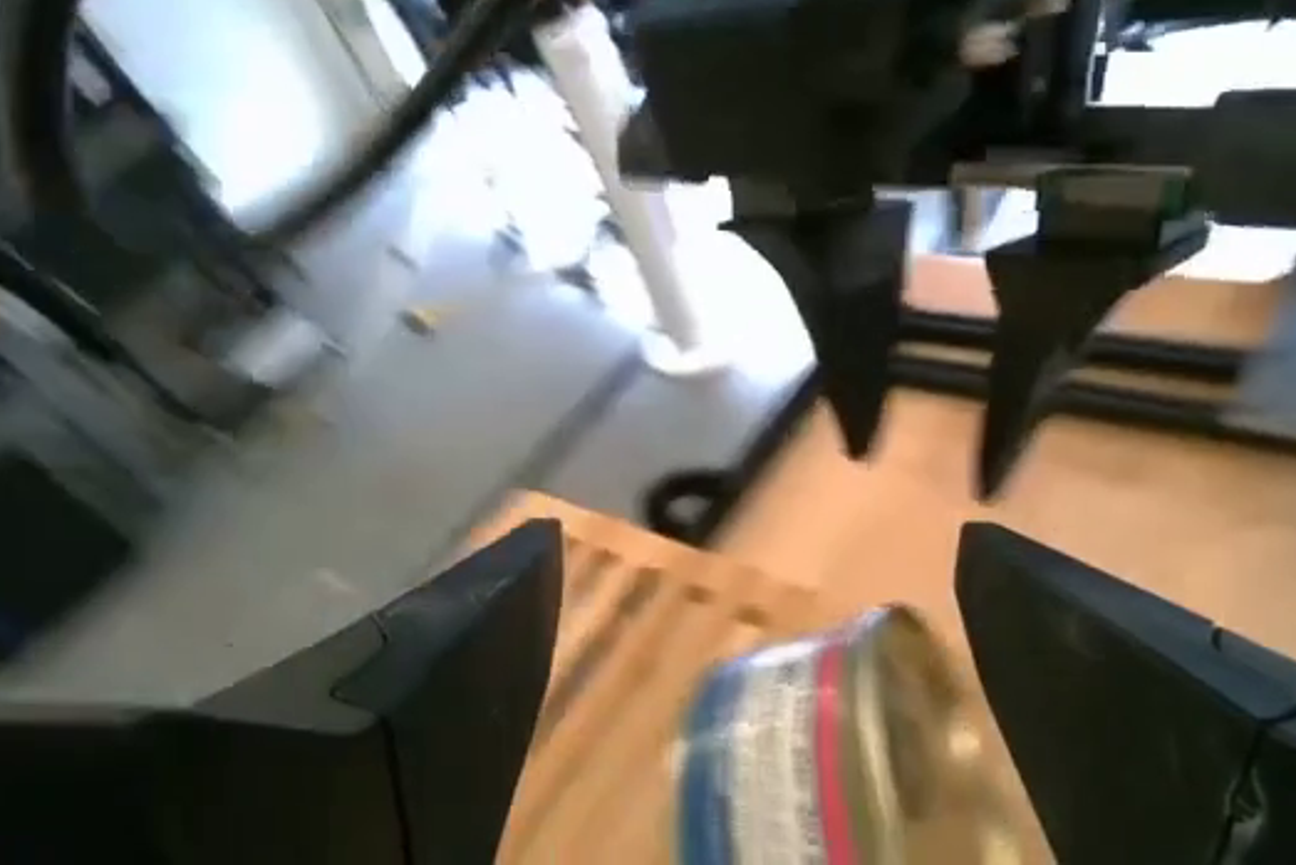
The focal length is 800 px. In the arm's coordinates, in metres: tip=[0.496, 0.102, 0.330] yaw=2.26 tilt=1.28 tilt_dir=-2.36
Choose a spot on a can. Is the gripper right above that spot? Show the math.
Can: at (831, 777)
Where the gripper would land: (818, 745)
Error right in the picture ≈ 0.001 m
Error up in the picture ≈ -0.005 m
Picture right, in the arm's axes = (cos(yaw), sin(yaw)) = (cos(2.26), sin(2.26)) = (-0.636, 0.772)
Picture up, in the arm's axes = (-sin(yaw), cos(yaw)) = (-0.772, -0.636)
Move = error right · picture right + error up · picture up = 0.001 · (-0.636, 0.772) + (-0.005) · (-0.772, -0.636) = (0.003, 0.004) m
Target = tip + move = (0.496, 0.102) + (0.003, 0.004) = (0.499, 0.106) m
Distance to move = √(0.003² + 0.004²) = 0.005 m
Lined up (within 0.02 m)? 0.005 < 0.02, so yes
